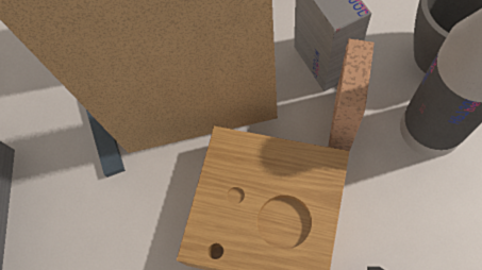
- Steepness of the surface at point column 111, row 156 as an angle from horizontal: 0 deg
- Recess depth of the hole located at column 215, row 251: 1.5cm
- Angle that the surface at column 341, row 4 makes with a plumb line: 90 deg
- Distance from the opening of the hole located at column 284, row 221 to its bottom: 0.7cm
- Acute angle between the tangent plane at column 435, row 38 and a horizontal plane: 86 deg
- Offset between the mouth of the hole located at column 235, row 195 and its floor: 0.3cm
